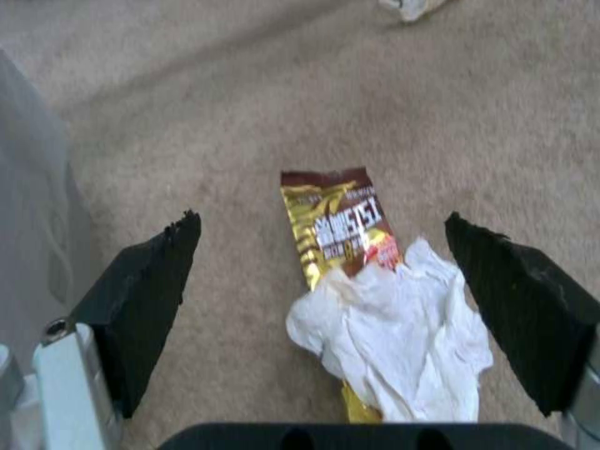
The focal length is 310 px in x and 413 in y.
The front-to-back separation from the surface at (559, 349) back to the surface at (410, 176) is 181 millimeters.
Given the crumpled white tissue near (400, 338) and the surface at (206, 350), the farther one from the lens is the surface at (206, 350).
The carpet floor near (187, 124) is at a depth of 328 millimeters.
The surface at (467, 89) lies at roughly 301 millimeters from the camera.
From the camera's viewpoint, the farther of the surface at (22, 35) and the surface at (425, 218) is the surface at (22, 35).
